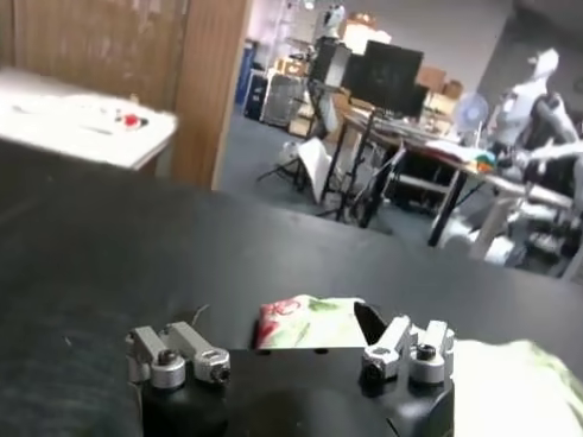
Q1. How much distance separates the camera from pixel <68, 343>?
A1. about 0.26 metres

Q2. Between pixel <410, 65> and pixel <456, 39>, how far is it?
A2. about 5.46 metres

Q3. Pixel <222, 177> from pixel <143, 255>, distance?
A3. about 2.95 metres

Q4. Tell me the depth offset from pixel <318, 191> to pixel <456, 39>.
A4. about 3.32 metres

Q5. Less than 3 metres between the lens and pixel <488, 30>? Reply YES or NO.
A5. NO

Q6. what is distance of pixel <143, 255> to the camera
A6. about 0.39 metres

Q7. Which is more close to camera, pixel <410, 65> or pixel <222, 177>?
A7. pixel <410, 65>

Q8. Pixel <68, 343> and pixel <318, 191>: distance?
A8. about 3.13 metres

